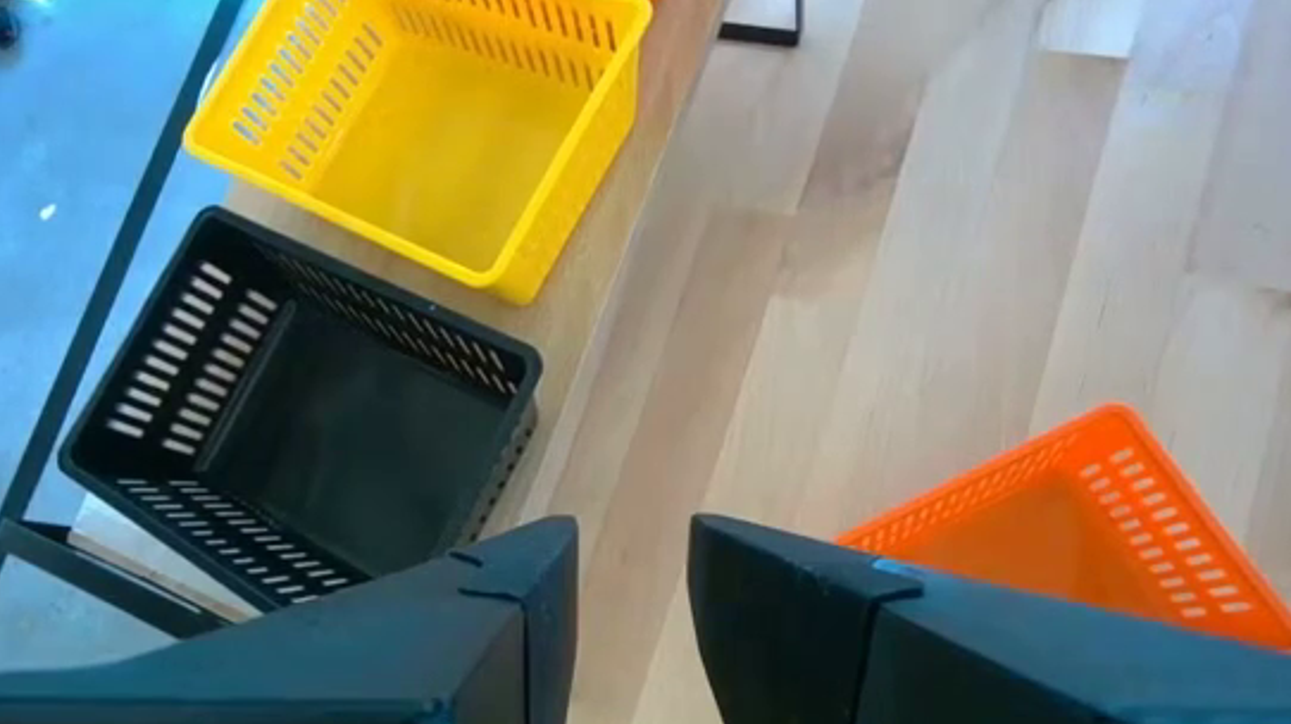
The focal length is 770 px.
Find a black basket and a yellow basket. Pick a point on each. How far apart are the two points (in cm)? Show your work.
Black basket: pixel (301, 432), depth: about 32.4 cm
Yellow basket: pixel (422, 110), depth: about 34.0 cm
Offset across the image: about 15.0 cm
Depth offset = 34.0 - 32.4 = 1.6 cm
Distance = sqrt(offset across the image^2 + depth offset^2) = sqrt(15.0^2 + 1.6^2) = 15.1 cm
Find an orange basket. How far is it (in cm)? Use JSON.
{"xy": [1080, 525], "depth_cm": 36.0}
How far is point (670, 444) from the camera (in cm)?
42.5
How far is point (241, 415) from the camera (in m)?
0.334
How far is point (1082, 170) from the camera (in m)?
0.400
